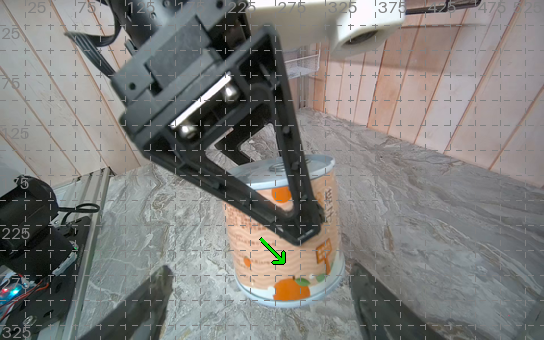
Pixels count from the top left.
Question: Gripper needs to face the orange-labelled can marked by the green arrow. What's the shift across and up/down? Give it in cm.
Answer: Correction is 1.3 centimetres right and 0.5 centimetres up.

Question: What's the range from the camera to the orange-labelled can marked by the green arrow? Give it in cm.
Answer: Depth: 9.4 centimetres.

